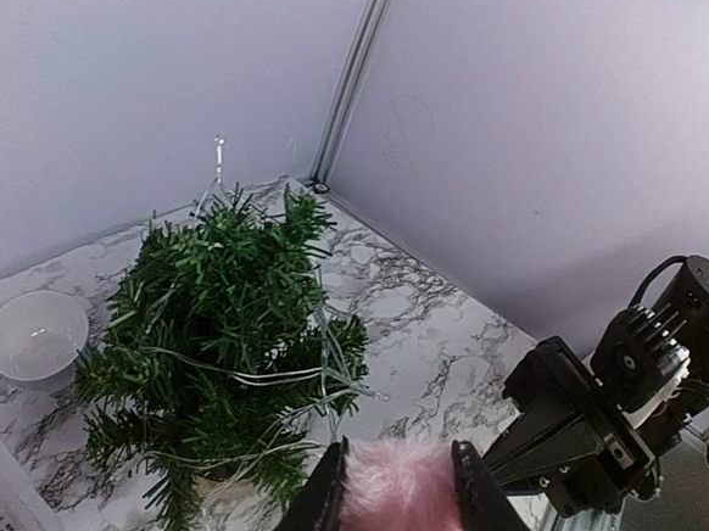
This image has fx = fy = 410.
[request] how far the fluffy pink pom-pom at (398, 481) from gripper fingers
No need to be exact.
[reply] 2 centimeters
